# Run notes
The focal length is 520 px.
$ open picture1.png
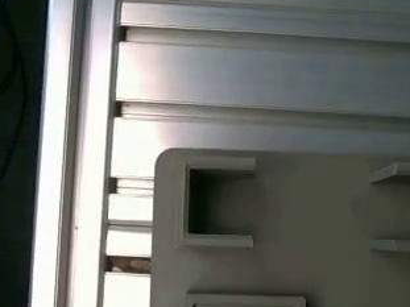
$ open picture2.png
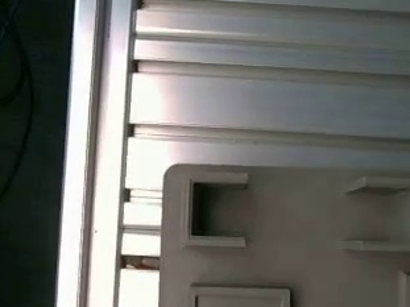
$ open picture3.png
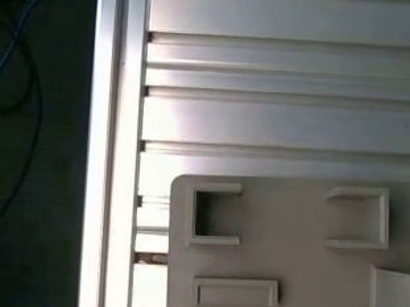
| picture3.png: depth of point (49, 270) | 120.3 cm. |
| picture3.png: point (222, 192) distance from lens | 34.3 cm. |
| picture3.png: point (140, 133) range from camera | 38.1 cm. |
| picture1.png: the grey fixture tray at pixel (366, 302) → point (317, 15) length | 15.1 cm. |
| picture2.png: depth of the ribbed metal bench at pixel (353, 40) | 32.9 cm. |
